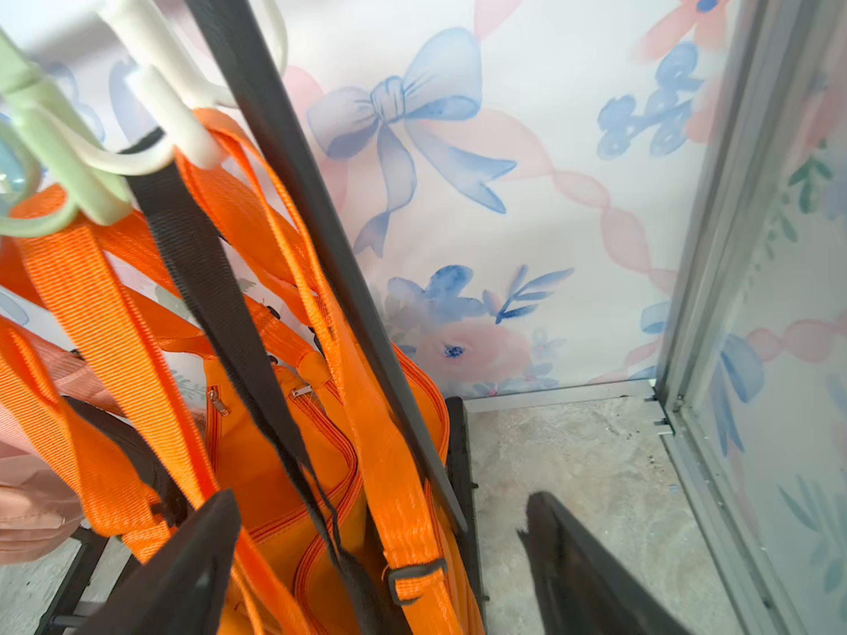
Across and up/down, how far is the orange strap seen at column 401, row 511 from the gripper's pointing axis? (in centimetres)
right by 0.6 cm, down by 7.7 cm
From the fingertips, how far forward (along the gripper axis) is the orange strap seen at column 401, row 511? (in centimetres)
5.5 cm
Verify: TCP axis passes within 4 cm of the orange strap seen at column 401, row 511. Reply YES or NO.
NO
